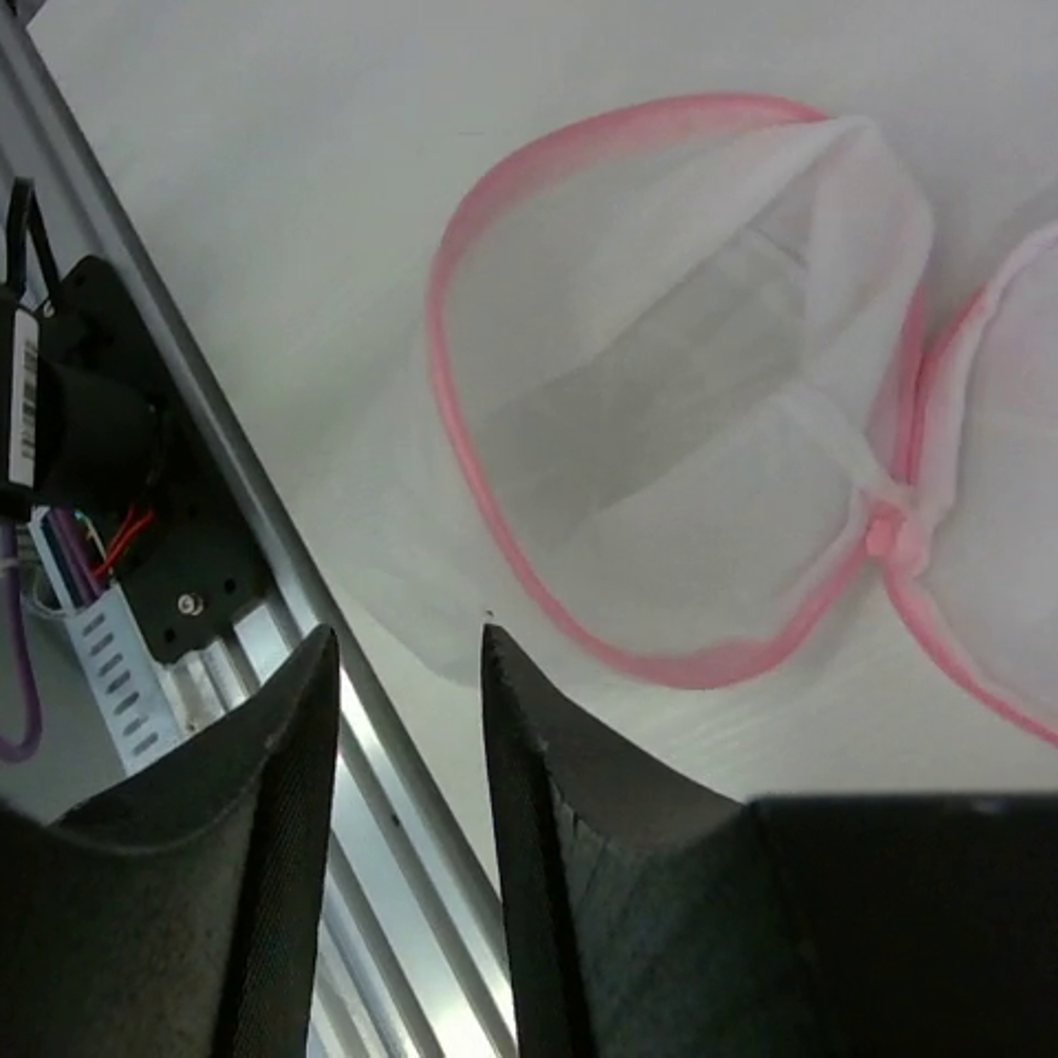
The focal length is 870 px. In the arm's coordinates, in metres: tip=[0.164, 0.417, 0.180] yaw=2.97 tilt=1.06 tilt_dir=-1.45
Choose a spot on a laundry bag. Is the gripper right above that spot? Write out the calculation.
Laundry bag: pixel (671, 406)
Spot straight below the gripper: (630, 645)
Gap right in the image ≈ 0.016 m
Gap up in the image ≈ 0.081 m
Image right, in the arm's axes = (cos(yaw), sin(yaw)) = (cos(2.97), sin(2.97)) = (-0.985, 0.171)
Image up, in the arm's axes = (-sin(yaw), cos(yaw)) = (-0.171, -0.985)
Move = gap right × image right + gap up × image up = 0.016 × (-0.985, 0.171) + 0.081 × (-0.171, -0.985) = (-0.030, -0.077) m
Target = tip + move = (0.164, 0.417) + (-0.030, -0.077) = (0.134, 0.340) m
Length of the move = √((-0.030)² + (-0.077)²) = 0.083 m
Lined up (within 0.02 m)? 0.083 ≥ 0.02, so no
